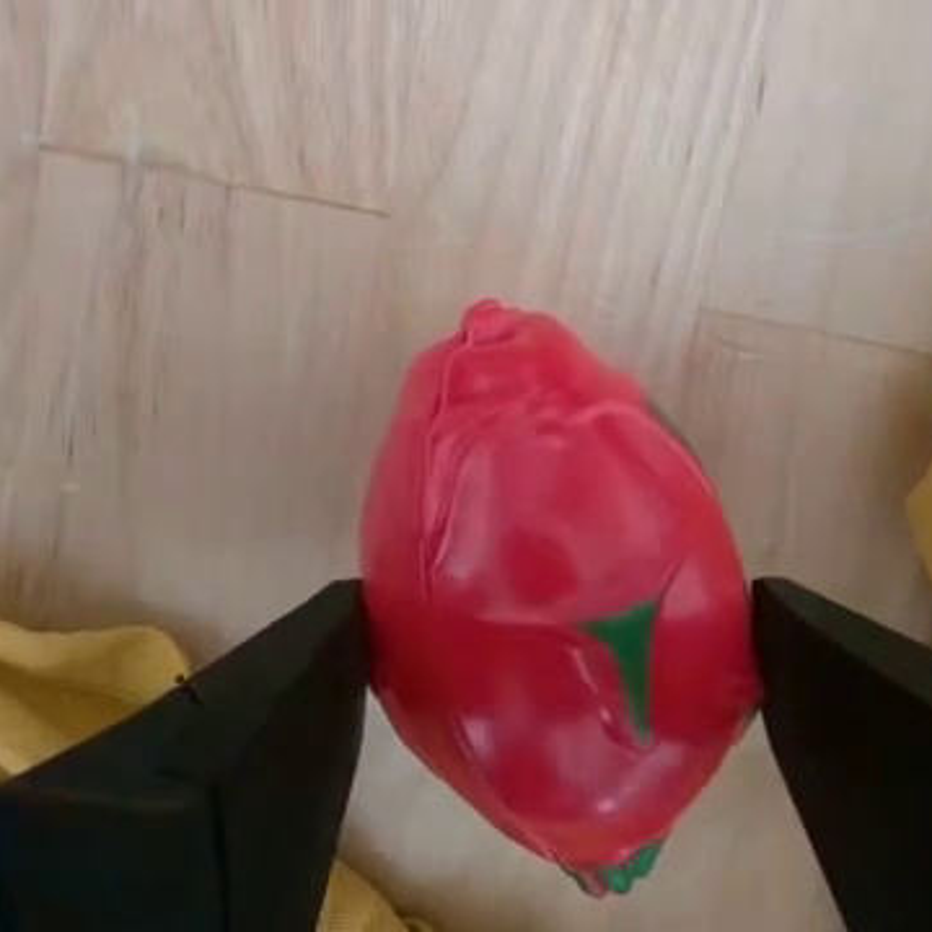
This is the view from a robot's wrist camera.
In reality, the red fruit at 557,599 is 2 in wide.
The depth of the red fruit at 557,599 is 3 in.
